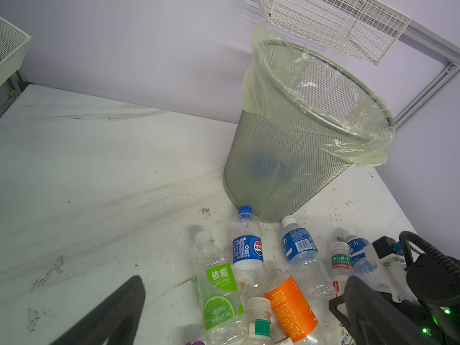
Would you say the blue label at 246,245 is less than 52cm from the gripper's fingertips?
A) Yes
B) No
A
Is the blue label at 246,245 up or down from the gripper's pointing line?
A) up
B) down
B
